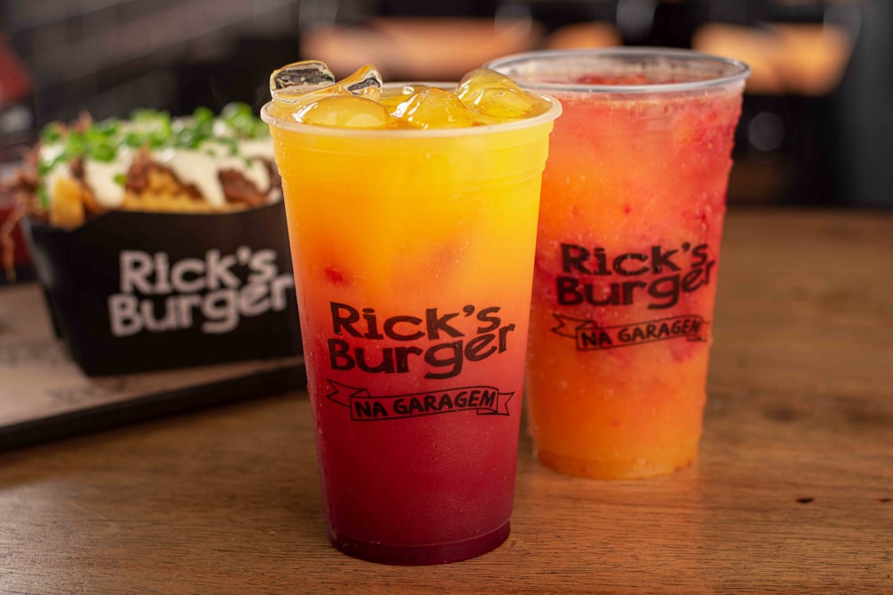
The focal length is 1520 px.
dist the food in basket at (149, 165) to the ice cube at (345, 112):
23.5 centimetres.
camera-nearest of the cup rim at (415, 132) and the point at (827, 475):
The cup rim at (415, 132).
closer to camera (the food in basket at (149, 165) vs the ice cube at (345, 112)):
The ice cube.
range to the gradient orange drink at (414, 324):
50.6 centimetres.
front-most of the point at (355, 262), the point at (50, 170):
The point at (355, 262).
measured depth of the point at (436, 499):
53.0 centimetres.
